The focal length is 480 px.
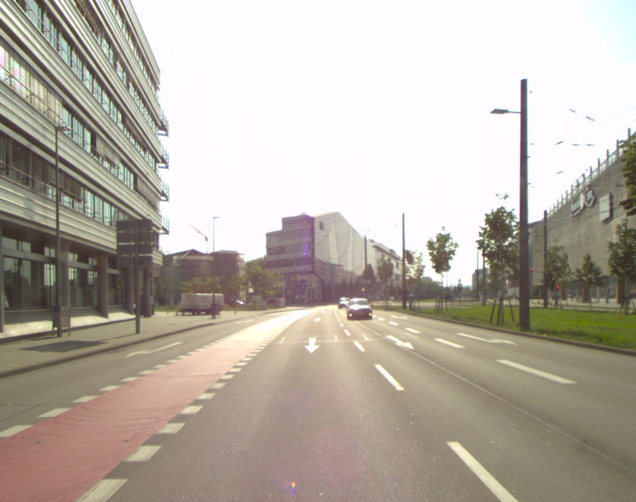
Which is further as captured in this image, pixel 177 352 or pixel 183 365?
pixel 177 352

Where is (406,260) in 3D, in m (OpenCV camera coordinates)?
(8.64, 1.10, 48.66)

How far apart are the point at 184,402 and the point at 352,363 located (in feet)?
16.0

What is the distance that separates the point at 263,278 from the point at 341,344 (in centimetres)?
5119

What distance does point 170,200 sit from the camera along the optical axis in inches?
1907

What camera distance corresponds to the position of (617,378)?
878cm

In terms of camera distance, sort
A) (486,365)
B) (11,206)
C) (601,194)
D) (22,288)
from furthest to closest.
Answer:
(601,194)
(22,288)
(11,206)
(486,365)

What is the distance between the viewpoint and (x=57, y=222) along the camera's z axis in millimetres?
19975

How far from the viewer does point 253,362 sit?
41.8 feet

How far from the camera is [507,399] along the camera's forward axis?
7.32 m

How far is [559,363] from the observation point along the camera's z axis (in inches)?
428

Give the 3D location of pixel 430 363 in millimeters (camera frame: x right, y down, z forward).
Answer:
(2665, 2710, 11394)

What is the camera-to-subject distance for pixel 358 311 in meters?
33.3

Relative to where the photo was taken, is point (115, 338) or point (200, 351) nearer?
point (200, 351)

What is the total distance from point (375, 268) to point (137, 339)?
5123cm

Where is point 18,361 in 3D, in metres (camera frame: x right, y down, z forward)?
(-8.37, 3.09, 12.99)

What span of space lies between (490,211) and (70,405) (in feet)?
64.8

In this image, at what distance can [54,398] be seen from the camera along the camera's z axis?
8495 millimetres

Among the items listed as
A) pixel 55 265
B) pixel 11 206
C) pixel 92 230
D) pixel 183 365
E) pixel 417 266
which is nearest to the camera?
pixel 183 365

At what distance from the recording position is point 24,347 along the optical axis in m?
16.4

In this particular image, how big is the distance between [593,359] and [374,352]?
5590mm

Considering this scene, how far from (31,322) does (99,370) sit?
9564 millimetres

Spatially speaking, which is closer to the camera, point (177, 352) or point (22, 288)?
point (177, 352)
